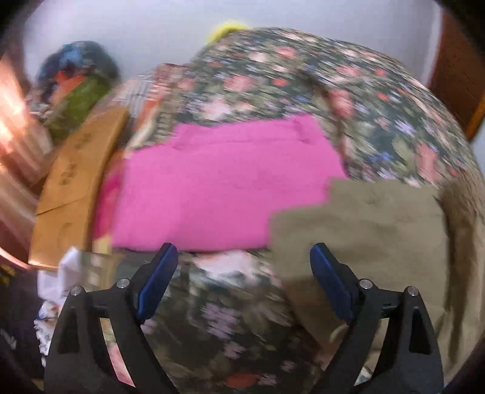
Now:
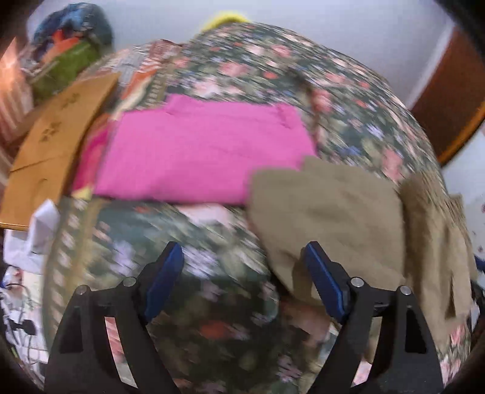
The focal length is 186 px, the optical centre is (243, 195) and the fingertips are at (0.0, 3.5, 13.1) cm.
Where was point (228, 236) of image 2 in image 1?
[252, 288]
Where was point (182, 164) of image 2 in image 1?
[196, 205]
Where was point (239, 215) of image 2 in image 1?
[263, 258]
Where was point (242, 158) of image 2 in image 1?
[262, 190]
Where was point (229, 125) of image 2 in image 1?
[242, 152]
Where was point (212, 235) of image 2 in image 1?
[234, 289]
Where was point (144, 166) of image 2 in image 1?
[157, 213]
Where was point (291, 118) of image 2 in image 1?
[310, 131]
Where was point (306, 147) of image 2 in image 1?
[333, 164]
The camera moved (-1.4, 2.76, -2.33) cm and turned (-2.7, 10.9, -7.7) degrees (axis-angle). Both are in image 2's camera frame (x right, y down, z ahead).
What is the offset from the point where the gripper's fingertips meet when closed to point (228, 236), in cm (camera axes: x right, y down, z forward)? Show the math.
In image 1: (252, 288)
Lens distortion: too large to triangulate
Estimated depth ≈ 14.6 cm
Right of the camera = (x − centre x) × depth ÷ focal length = (228 − 243) × 14.6 ÷ 186 = -1.2 cm
Down from the camera = (y − centre y) × depth ÷ focal length = (236 − 195) × 14.6 ÷ 186 = 3.2 cm
From the fingertips = (right, down, depth) − fingertips = (-1.2, 3.2, 14.6) − (0.0, 3.5, 13.1) = (-1.2, -0.3, 1.5) cm
Between the fingers? no
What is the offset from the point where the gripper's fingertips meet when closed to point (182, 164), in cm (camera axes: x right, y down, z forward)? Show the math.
In image 1: (196, 205)
Lens distortion: small
Corrected for the turn = (196, 205) rotated by (2.7, -10.9, 7.7) degrees = (156, 187)
Parallax in x = 156 − 182 = -26 px
Pixels from centre = 156 − 243 = -87 px
Depth = (focal length × move right − pixels from centre × move ahead) ÷ parallax = (186 × (-1.4) − (-87) × (-2.33)) ÷ (-26) = (-260.4 − 202.71) ÷ (-26) = -463.11 ÷ (-26) = 17.8 cm
Right of the camera ≈ -6.2 cm
Down from the camera ≈ -3.1 cm
From the fingertips = (right, down, depth) − fingertips = (-6.2, -3.1, 17.8) − (0.0, 3.5, 13.1) = (-6.2, -6.6, 4.7) cm
Between the fingers? no
